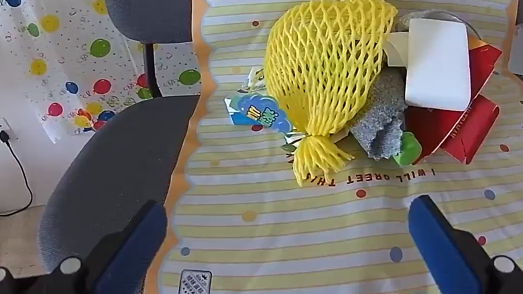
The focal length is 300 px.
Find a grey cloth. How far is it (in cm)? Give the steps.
Location: (378, 124)
Edges: (361, 110), (403, 116)
Size in pixels = √((403 − 361)² + (116 − 110)²) = 42 px
Physical size ≈ 4.2 cm
Distance from the camera = focal length × physical size ÷ size in pixels = 300 × 4.2 ÷ 42 = 30.0 cm
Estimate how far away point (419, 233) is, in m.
0.099
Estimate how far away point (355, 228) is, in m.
0.258
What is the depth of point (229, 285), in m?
0.230
